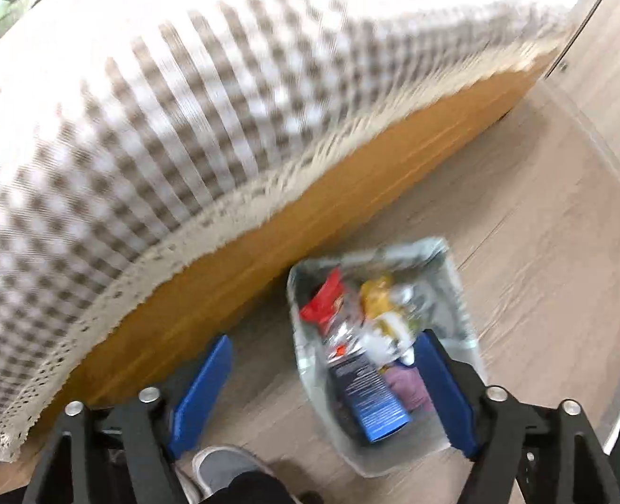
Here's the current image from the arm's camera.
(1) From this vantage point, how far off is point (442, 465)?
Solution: Roughly 41.7cm from the viewpoint.
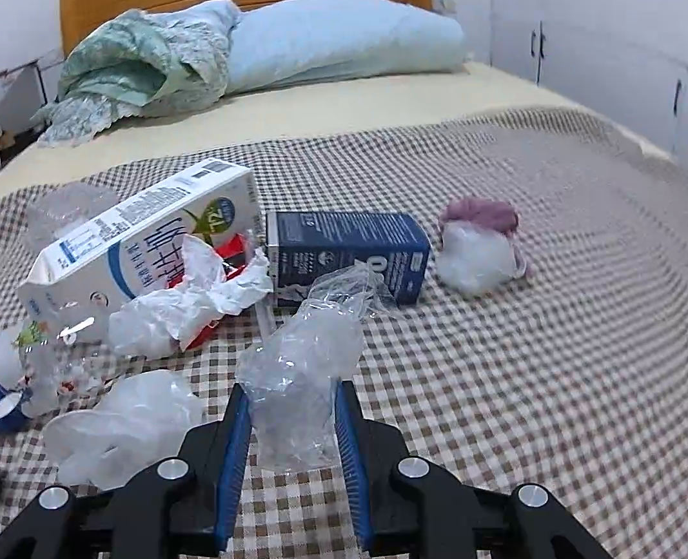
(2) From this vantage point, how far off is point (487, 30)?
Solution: Roughly 174.0cm from the viewpoint.
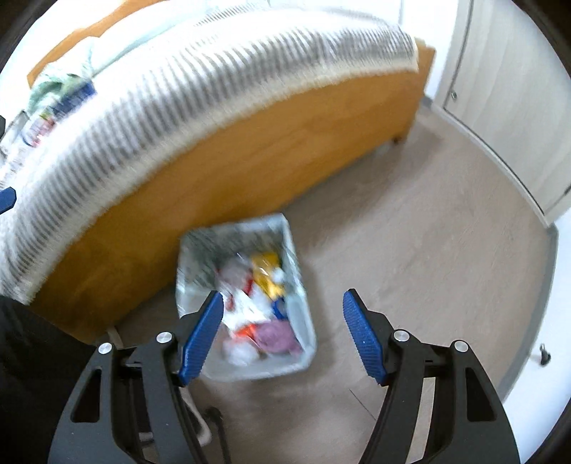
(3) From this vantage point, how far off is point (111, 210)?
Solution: Roughly 25.5cm from the viewpoint.
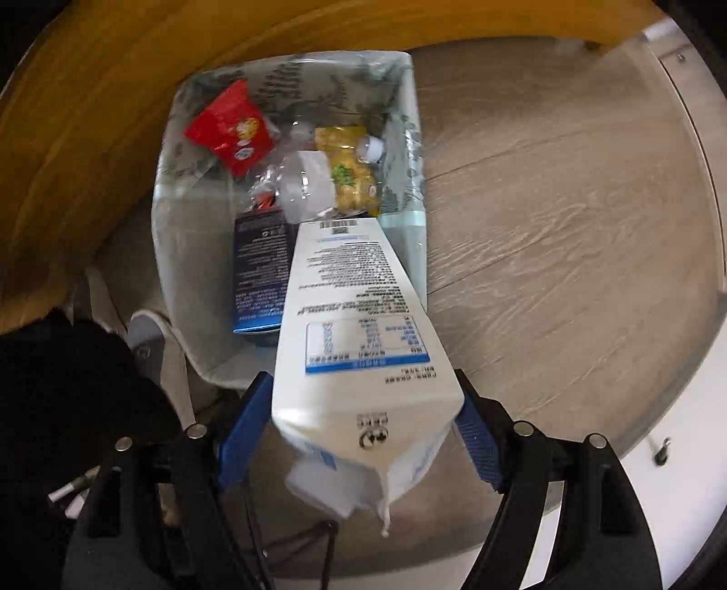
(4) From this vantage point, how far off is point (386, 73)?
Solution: Roughly 15.9cm from the viewpoint.
